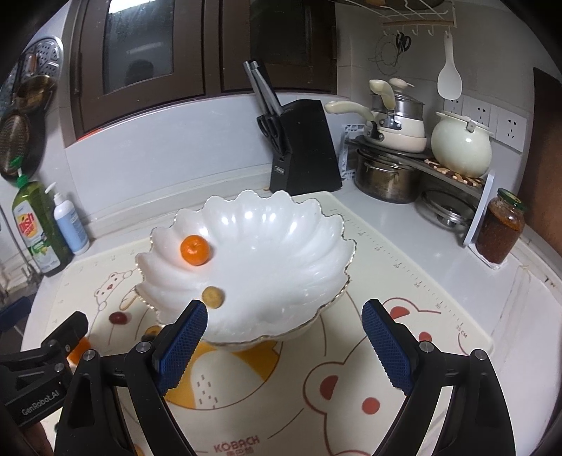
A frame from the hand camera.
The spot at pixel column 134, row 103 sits 35.2 cm from the camera.
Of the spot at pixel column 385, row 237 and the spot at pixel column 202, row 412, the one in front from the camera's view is the spot at pixel column 202, row 412.
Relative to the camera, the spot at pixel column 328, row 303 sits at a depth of 19.8 cm.
